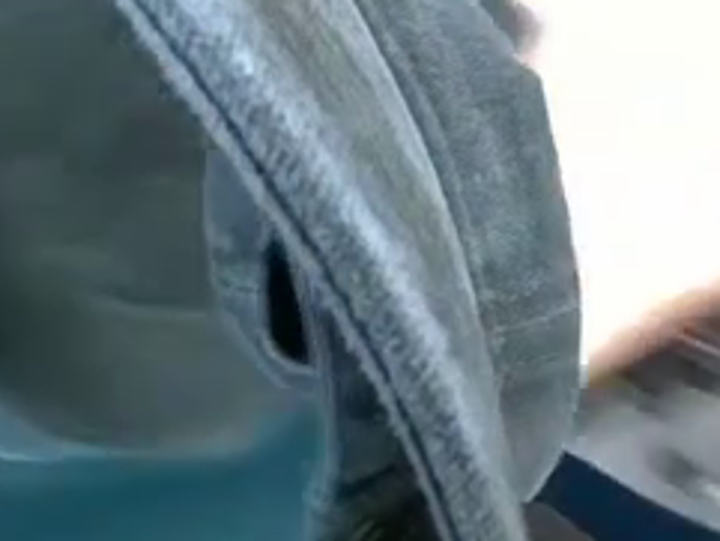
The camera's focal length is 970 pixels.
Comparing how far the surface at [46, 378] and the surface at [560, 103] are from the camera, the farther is the surface at [560, 103].
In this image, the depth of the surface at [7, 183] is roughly 333 millimeters.
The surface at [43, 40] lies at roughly 322 millimeters from the camera.
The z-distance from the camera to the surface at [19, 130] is 329 millimeters.
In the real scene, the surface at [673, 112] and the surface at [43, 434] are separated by 322 millimeters, point to point.
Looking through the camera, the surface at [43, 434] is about 364 millimeters away.
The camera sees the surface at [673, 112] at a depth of 471 millimeters.
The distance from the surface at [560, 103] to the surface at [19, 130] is 232 millimeters.
